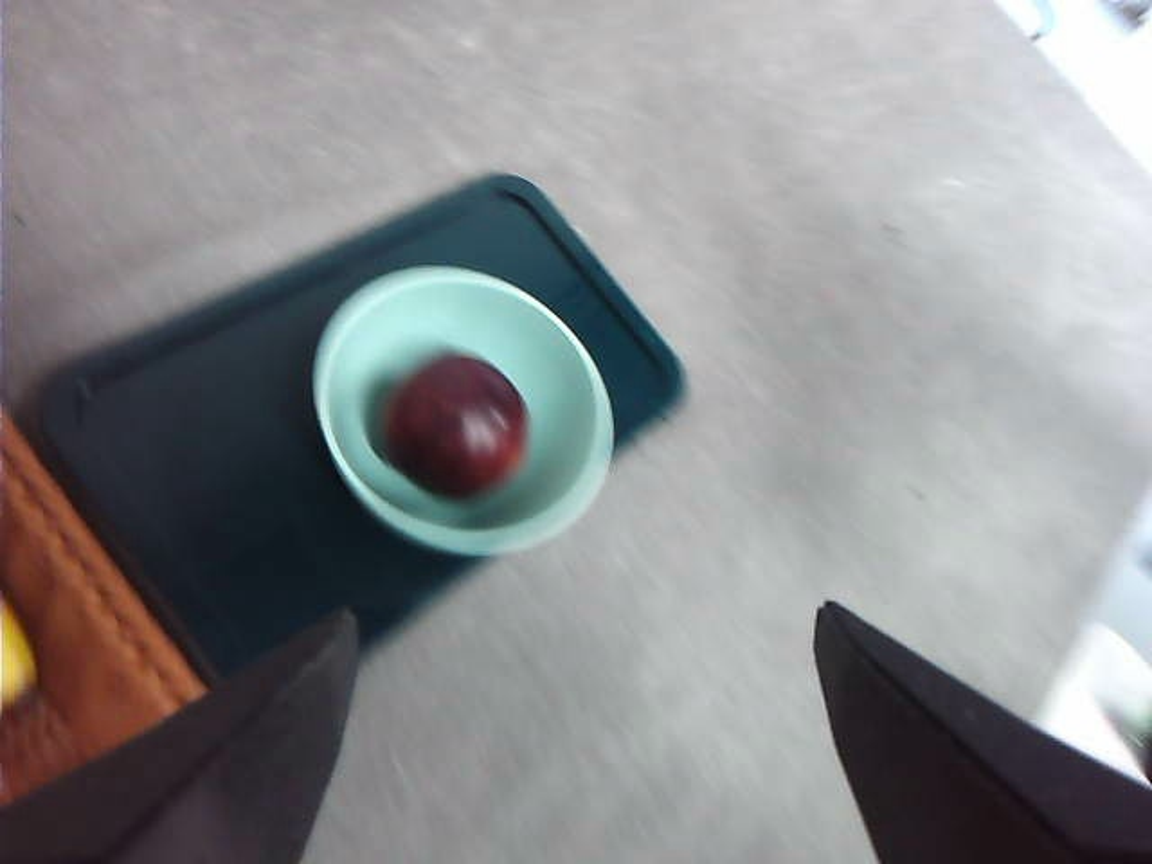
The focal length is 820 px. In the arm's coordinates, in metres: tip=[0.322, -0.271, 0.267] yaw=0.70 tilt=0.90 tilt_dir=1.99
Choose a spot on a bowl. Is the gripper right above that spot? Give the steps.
Bowl: pixel (414, 315)
Going straight down, the gripper lands at: (392, 785)
Gap right in the picture: about -0.016 m (as if seen from straight overhead; perspective puts the point's pixel right of the landing spot)
Gap up in the picture: about 0.191 m
Picture right, in the arm's axes = (cos(yaw), sin(yaw)) = (cos(0.70), sin(0.70)) = (0.765, 0.644)
Picture up, in the arm's axes = (-sin(yaw), cos(yaw)) = (-0.644, 0.765)
Move = gap right * picture right + gap up * picture up = -0.016 * (0.765, 0.644) + 0.191 * (-0.644, 0.765) = (-0.135, 0.136) m
Target = tip + move = (0.322, -0.271) + (-0.135, 0.136) = (0.187, -0.135) m
Distance to move = sqrt((-0.135)^2 + 0.136^2) = 0.192 m
Lined up (within 0.02 m)? 0.192 >= 0.02, so no
